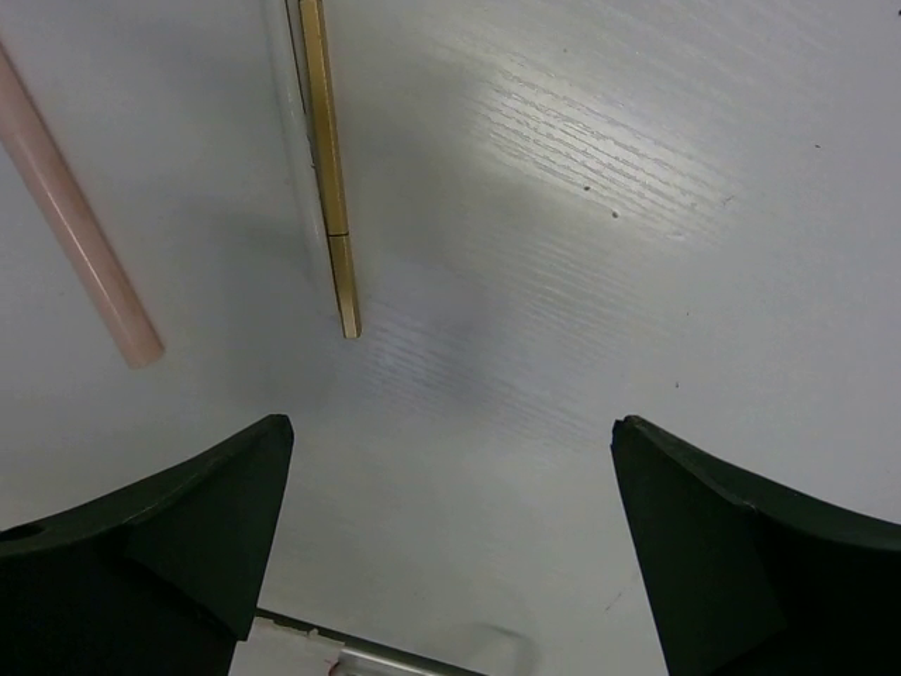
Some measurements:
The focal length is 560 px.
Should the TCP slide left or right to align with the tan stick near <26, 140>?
Left.
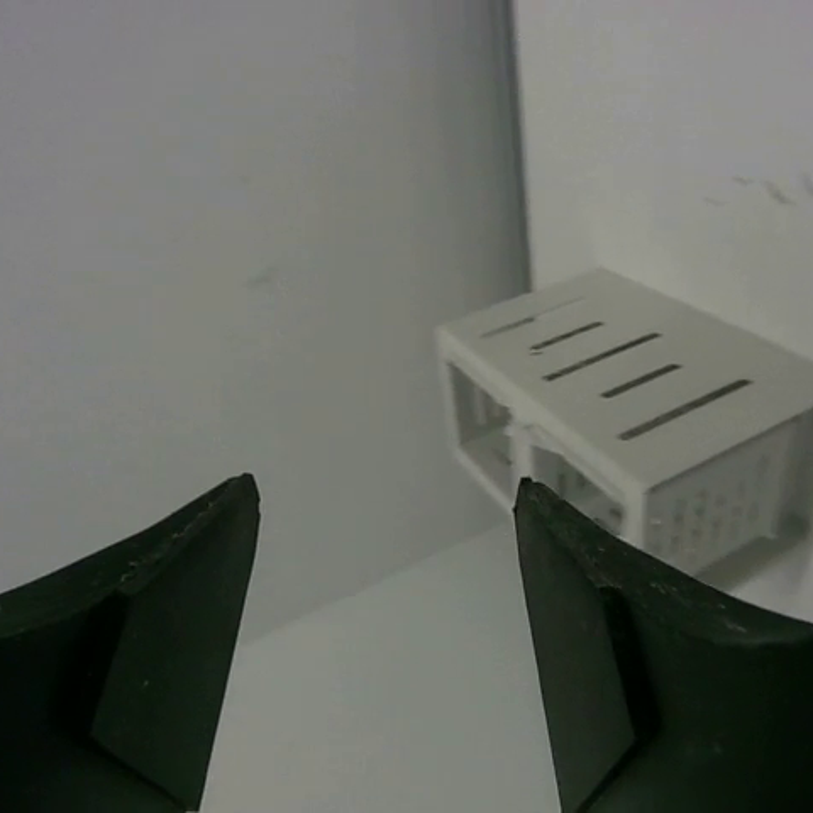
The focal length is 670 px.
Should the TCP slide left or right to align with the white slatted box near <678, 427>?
Right.
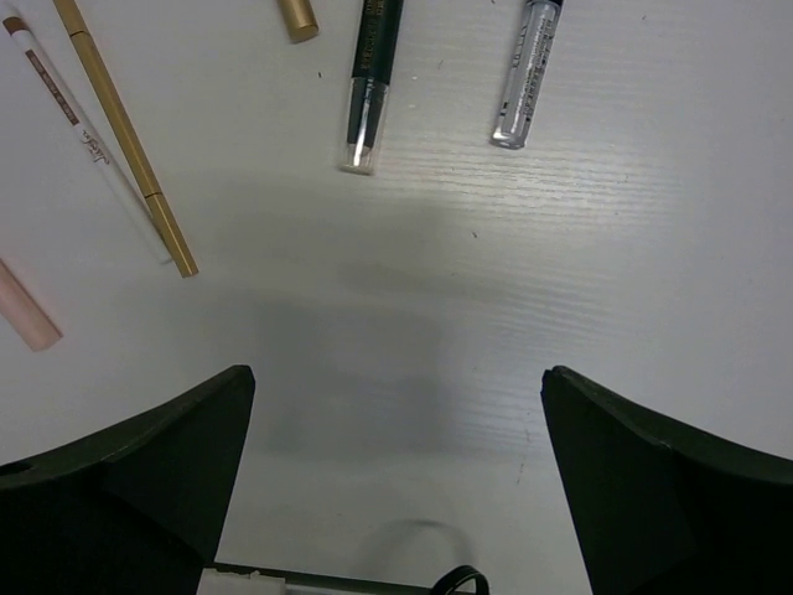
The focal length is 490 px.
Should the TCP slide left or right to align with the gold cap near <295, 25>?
Left.
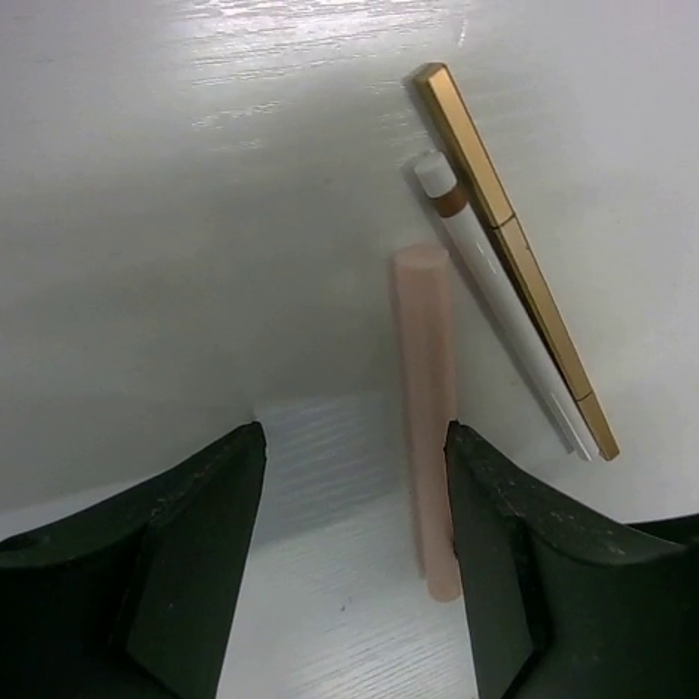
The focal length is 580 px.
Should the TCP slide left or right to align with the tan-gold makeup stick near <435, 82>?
Right.
